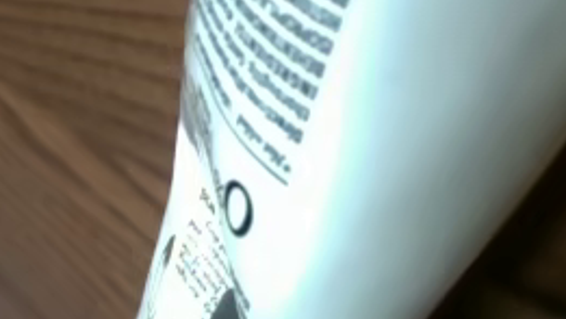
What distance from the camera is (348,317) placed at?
70 millimetres

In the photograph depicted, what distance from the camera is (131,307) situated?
0.193 meters

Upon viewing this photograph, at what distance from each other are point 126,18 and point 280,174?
11.0 cm

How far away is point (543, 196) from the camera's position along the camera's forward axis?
9.8 centimetres

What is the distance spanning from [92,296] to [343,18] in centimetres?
17.0

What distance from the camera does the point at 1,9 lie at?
0.218 metres

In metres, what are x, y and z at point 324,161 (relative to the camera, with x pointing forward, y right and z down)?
(0.064, 0.004, 0.000)

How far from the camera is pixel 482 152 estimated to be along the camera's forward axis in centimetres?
6.1

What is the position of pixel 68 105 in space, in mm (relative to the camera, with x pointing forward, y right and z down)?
(197, -60, -15)

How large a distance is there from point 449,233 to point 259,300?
0.068ft

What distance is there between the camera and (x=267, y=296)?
0.073m

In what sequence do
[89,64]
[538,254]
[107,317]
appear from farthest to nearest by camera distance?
[107,317] → [89,64] → [538,254]

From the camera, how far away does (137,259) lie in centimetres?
18.6

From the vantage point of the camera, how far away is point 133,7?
0.534ft

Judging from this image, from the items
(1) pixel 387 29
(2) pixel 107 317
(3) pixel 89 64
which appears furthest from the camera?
(2) pixel 107 317

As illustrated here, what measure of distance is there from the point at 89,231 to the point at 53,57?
0.164 ft

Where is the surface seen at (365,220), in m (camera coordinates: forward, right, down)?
(0.065, 0.008, 0.005)

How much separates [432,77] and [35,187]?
190mm

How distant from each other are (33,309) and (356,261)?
205 mm

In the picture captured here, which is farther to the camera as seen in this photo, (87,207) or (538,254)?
(87,207)

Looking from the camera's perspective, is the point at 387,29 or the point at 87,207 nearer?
the point at 387,29

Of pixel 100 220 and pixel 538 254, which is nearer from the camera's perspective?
pixel 538 254

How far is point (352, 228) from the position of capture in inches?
2.58
